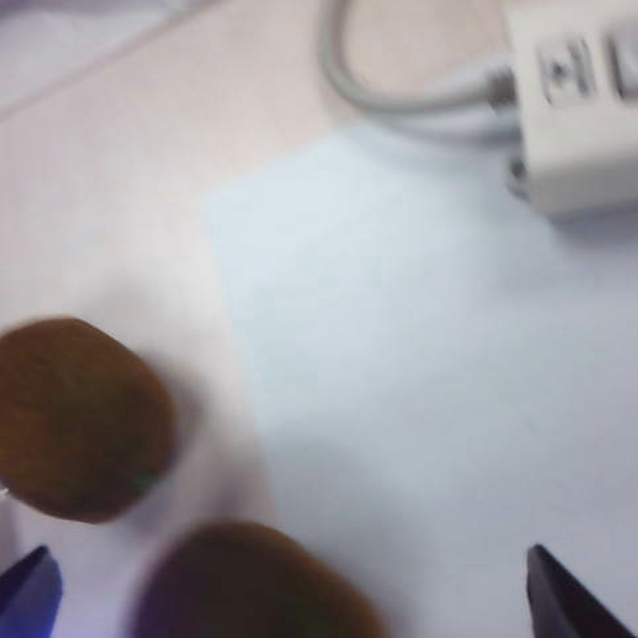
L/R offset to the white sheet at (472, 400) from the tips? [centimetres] right 4.6 cm
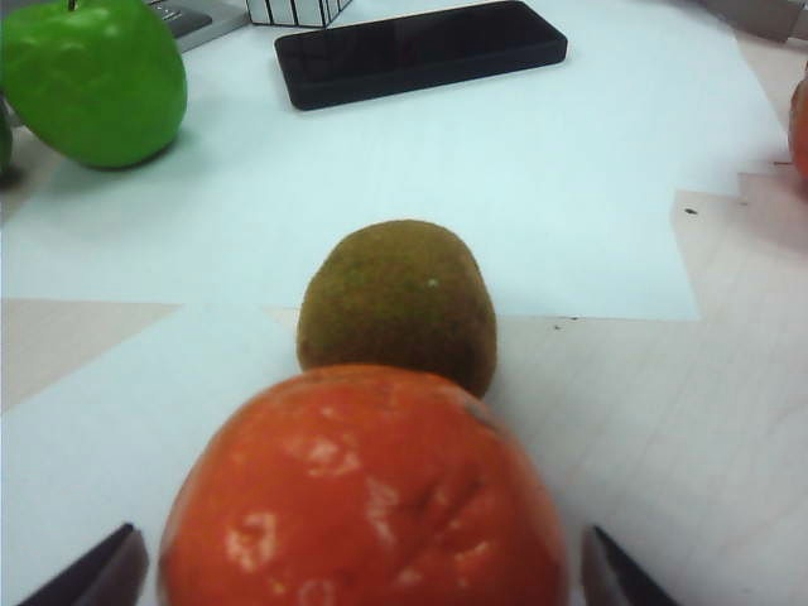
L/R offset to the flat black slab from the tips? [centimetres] right 1.0 cm
